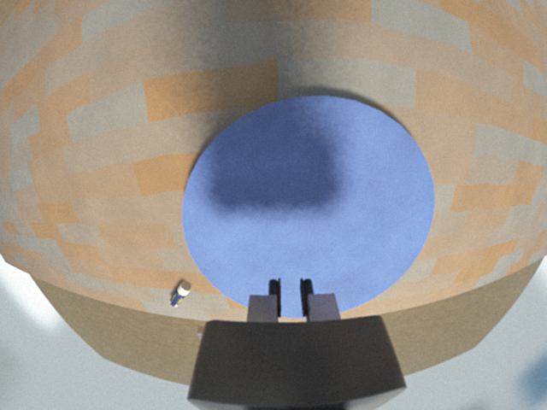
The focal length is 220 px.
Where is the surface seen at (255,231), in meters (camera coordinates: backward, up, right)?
(-0.207, -0.025, -0.017)

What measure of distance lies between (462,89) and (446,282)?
274 mm

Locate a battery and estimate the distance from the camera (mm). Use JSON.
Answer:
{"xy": [180, 294], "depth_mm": 243}

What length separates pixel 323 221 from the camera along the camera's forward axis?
0.200 m

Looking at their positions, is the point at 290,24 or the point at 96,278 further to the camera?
the point at 96,278

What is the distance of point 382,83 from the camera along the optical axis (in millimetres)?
144

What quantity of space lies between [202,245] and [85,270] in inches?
10.51

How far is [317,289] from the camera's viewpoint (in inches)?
9.48

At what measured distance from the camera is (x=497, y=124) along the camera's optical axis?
0.144 m

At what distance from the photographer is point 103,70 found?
0.448 ft

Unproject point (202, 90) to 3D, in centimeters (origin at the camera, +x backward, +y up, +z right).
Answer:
(-15.3, 9.1, -5.7)

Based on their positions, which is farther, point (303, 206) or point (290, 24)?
point (303, 206)

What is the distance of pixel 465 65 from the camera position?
0.123m

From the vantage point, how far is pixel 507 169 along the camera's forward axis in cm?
16.6

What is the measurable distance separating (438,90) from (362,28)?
0.088 meters

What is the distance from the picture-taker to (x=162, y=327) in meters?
1.963

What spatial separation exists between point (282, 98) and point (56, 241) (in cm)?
41.1

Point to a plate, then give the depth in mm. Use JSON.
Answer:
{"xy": [308, 202], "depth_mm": 192}

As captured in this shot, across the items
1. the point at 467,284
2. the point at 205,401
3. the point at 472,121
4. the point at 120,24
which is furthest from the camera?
the point at 467,284
